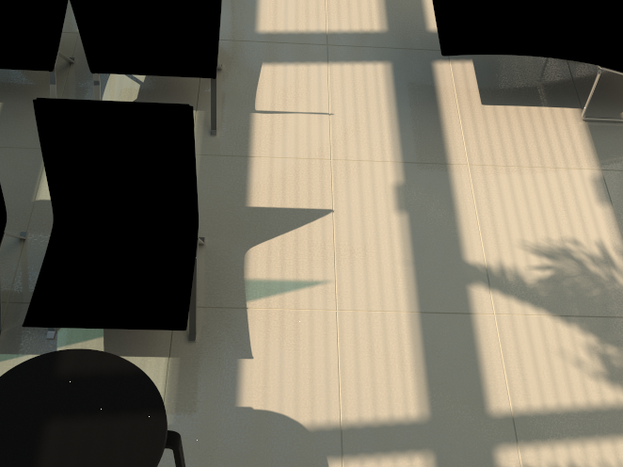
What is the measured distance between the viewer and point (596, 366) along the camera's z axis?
402 cm

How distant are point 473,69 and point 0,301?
3.39 metres

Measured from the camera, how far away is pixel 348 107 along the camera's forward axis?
17.4ft

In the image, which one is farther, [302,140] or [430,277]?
[302,140]

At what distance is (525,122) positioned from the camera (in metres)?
5.30

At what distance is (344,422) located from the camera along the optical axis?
12.2 ft

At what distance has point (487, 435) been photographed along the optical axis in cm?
372

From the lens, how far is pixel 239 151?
497 centimetres

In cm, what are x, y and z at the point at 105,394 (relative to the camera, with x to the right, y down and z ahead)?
(-73, 57, 289)

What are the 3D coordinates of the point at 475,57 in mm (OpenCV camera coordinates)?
(1114, -1173, 5746)

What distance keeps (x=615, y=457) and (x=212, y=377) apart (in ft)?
6.33

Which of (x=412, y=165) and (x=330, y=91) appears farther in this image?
(x=330, y=91)

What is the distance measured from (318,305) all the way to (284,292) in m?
0.19

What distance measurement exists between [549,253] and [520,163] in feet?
2.40

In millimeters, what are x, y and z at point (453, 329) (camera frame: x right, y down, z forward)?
(722, 485, 4140)

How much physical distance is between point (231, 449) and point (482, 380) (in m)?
1.26

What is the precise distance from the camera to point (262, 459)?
3575 mm

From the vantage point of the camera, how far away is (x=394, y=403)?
3815mm

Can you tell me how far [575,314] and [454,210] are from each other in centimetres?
92

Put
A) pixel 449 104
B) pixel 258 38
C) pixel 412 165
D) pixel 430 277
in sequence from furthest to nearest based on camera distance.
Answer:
pixel 258 38, pixel 449 104, pixel 412 165, pixel 430 277

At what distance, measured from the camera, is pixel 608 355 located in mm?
4075

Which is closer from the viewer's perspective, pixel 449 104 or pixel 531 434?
pixel 531 434

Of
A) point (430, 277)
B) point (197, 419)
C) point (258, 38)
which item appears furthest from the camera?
point (258, 38)
